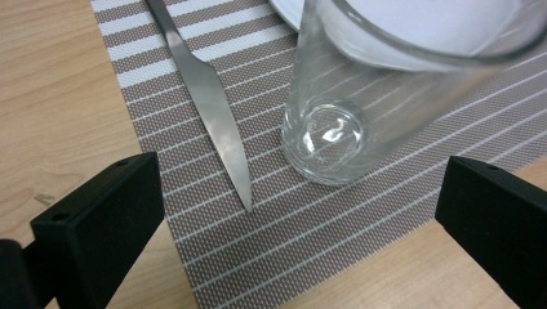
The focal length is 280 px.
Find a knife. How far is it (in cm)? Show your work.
Pixel: (200, 77)
Opposite edges: (196, 106), (224, 93)
Size in pixels = √((224 - 196)² + (106 - 93)²) = 31 px
Physical size ≈ 1.9 cm
Distance from the camera = focal length × physical size / size in pixels = 280 × 1.9 / 31 = 17.2 cm
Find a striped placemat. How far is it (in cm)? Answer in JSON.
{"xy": [258, 255], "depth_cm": 14.8}
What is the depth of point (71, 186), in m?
0.154
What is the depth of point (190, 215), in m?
0.153
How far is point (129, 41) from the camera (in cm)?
19.1
